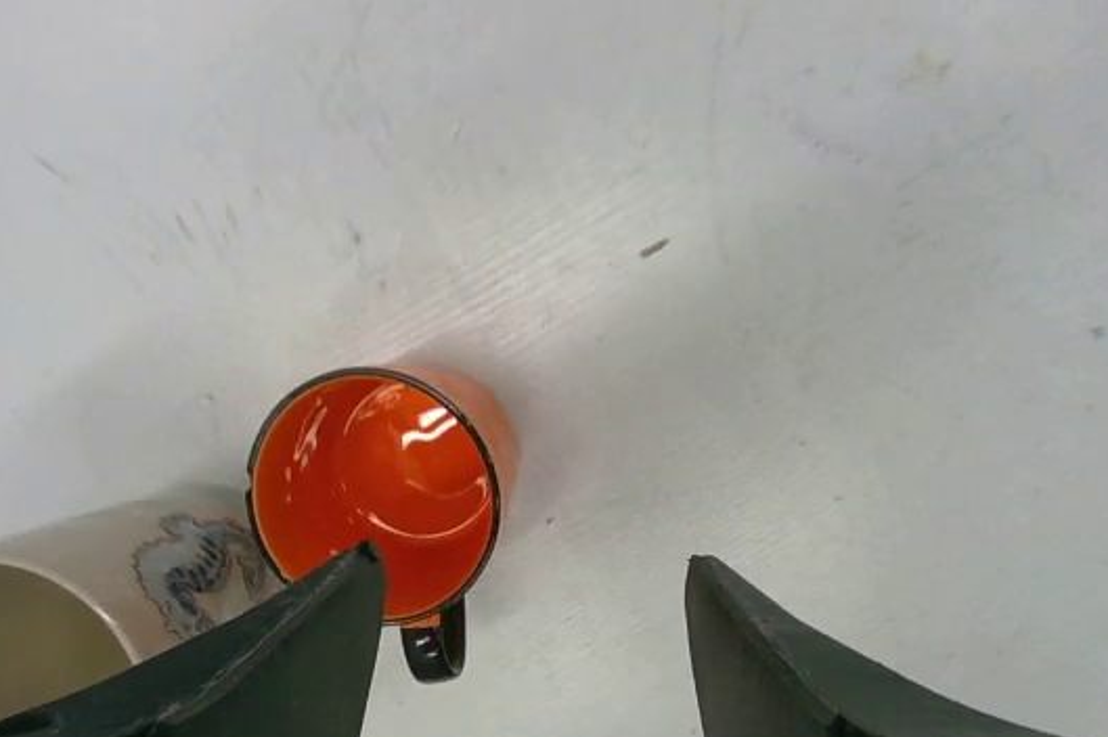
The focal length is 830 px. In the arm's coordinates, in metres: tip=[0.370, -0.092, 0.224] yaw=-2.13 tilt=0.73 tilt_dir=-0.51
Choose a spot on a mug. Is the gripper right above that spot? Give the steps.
Mug: at (396, 457)
Where the gripper would land: (576, 438)
Gap right in the picture: about -0.077 m
Gap up in the picture: about -0.008 m
Picture right, in the arm's axes = (cos(yaw), sin(yaw)) = (cos(-2.13), sin(-2.13)) = (-0.531, -0.848)
Picture up, in the arm's axes = (-sin(yaw), cos(yaw)) = (0.848, -0.531)
Move = gap right * picture right + gap up * picture up = -0.077 * (-0.531, -0.848) + (-0.008) * (0.848, -0.531) = (0.034, 0.070) m
New position = tip + move = (0.370, -0.092) + (0.034, 0.070) = (0.404, -0.022) m
Distance to move = sqrt(0.034^2 + 0.070^2) = 0.078 m
Lined up (within 0.02 m)? 0.078 >= 0.02, so no
